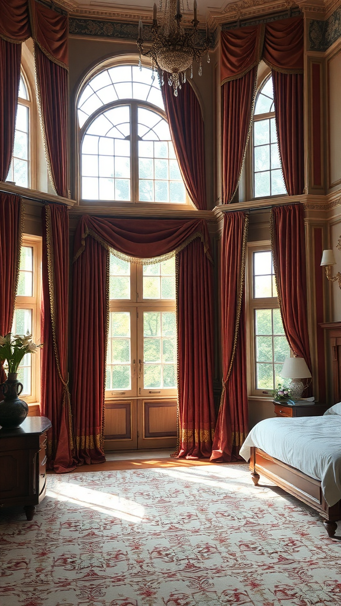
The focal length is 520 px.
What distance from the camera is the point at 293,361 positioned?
611 cm

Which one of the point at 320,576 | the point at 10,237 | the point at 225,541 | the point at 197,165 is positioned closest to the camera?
the point at 320,576

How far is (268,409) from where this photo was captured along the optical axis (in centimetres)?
684

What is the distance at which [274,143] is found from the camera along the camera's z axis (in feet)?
23.3

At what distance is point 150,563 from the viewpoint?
142 inches

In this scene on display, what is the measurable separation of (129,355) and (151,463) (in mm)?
1475

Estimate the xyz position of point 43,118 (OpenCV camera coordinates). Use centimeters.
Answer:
(-157, -229, 647)

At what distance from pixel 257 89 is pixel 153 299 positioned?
3234 mm

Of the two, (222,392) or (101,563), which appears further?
(222,392)

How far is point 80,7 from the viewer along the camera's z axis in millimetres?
6887

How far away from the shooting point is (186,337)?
699 cm

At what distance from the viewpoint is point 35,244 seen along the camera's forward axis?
670cm

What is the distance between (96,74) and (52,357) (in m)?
3.96

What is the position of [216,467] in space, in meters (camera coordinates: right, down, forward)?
(0.56, 1.98, 6.32)

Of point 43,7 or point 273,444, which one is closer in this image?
point 273,444

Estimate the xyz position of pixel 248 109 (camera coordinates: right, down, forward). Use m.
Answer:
(1.03, -2.56, 6.92)

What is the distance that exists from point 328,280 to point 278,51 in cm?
305

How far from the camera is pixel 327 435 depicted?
4.54 m

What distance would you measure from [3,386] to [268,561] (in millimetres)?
2750

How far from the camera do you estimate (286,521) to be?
14.4 ft

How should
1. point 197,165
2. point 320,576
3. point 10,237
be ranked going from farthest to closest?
1. point 197,165
2. point 10,237
3. point 320,576

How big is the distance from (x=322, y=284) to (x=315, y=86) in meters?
2.52
